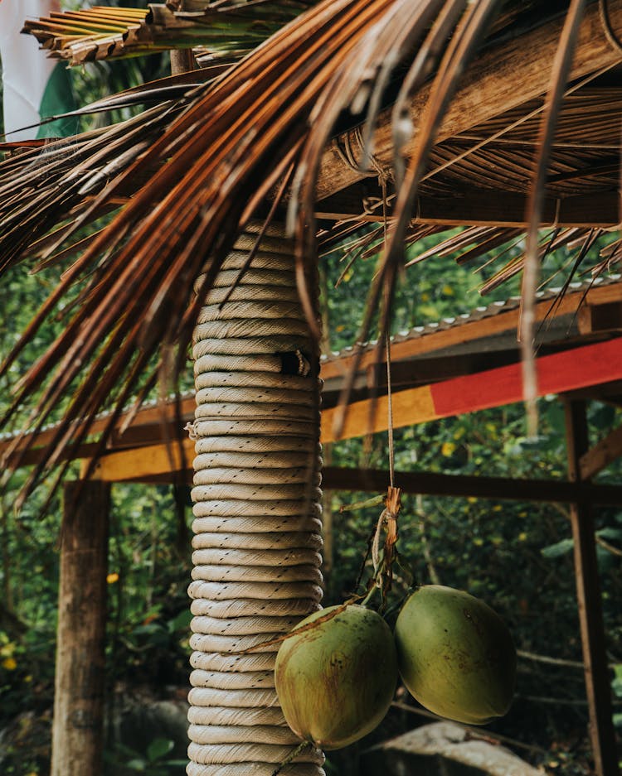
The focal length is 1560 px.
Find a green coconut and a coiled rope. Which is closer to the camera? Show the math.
Green coconut: at (336, 675), depth ≈ 256.6 cm
Coiled rope: at (253, 510), depth ≈ 300.6 cm
Compare the depths: 256.6 < 300.6
Answer: green coconut
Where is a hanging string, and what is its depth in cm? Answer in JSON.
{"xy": [389, 363], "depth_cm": 272.6}
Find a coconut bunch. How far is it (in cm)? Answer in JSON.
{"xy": [374, 657], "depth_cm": 260.2}
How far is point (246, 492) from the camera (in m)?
3.018
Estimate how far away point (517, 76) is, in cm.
262.3
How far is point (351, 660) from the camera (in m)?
2.570
